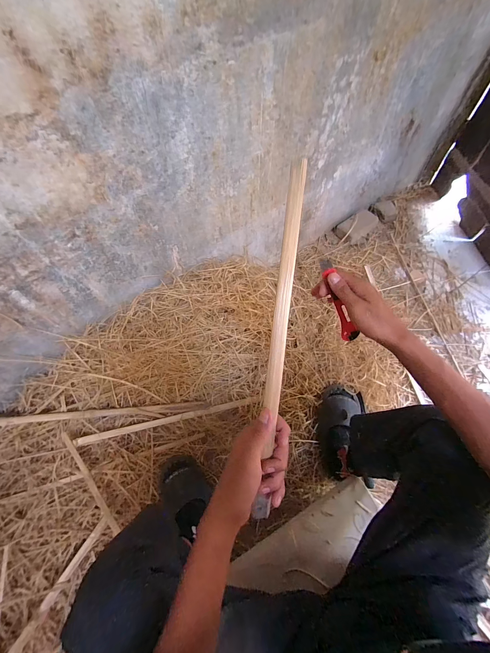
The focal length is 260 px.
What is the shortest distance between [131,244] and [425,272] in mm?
1231

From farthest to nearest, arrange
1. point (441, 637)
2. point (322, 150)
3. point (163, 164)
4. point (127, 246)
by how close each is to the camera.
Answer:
point (322, 150)
point (127, 246)
point (163, 164)
point (441, 637)

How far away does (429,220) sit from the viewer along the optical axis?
4.532 ft

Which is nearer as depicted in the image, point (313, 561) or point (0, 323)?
point (313, 561)

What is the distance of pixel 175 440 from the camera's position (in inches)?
32.16

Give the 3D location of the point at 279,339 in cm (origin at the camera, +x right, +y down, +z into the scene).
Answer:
(4.4, 1.6, 32.8)

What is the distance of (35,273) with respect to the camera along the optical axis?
2.073 feet

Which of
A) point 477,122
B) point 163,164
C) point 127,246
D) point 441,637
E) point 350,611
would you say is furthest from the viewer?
point 477,122

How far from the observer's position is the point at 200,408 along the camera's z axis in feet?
2.751

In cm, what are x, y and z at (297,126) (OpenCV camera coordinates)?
(15.5, -59.2, 77.3)

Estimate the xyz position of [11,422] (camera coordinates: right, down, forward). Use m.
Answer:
(-0.704, 0.289, 0.785)

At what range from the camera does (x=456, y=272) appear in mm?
1155

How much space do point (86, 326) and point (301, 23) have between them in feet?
3.120

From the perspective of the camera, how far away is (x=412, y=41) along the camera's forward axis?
0.776m

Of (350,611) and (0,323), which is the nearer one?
(350,611)

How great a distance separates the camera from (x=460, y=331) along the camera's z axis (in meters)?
1.045

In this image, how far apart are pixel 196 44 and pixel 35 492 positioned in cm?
116.5

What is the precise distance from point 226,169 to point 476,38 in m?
1.023

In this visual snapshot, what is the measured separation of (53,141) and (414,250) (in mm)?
1387

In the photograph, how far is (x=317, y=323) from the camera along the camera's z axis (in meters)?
1.011

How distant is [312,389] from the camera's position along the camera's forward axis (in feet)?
2.870

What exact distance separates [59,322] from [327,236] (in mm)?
1155

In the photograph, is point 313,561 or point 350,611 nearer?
point 350,611
